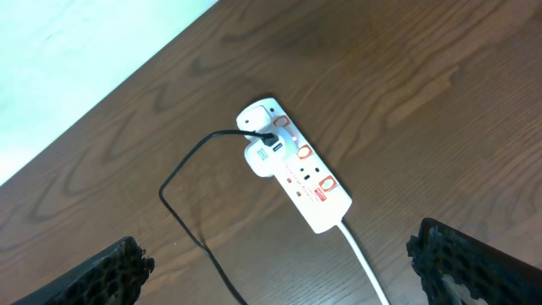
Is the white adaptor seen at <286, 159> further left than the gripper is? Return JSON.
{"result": false}
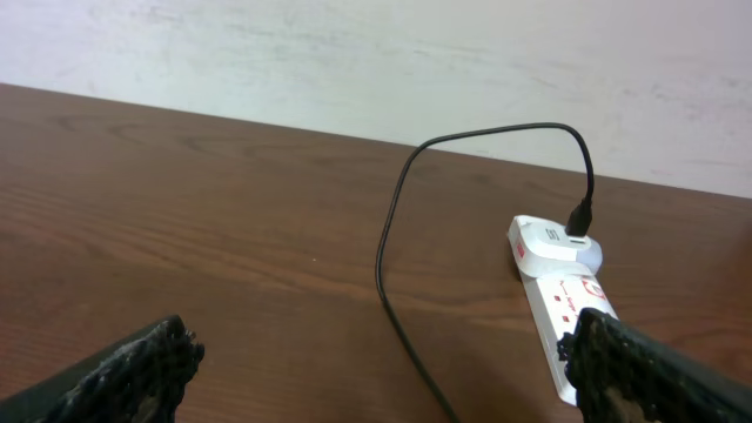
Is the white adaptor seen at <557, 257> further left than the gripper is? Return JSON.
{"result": false}
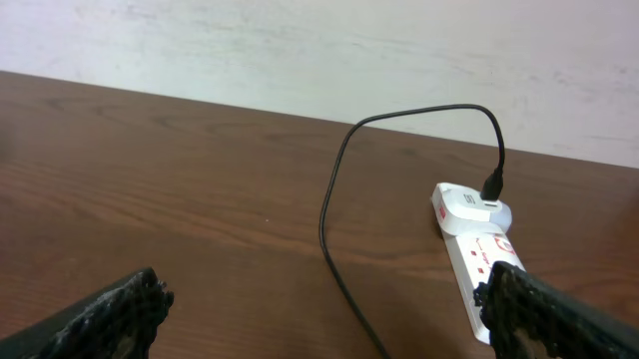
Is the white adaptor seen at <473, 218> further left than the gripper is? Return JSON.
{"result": false}
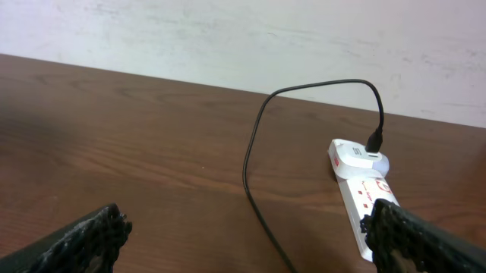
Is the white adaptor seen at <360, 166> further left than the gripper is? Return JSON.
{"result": false}
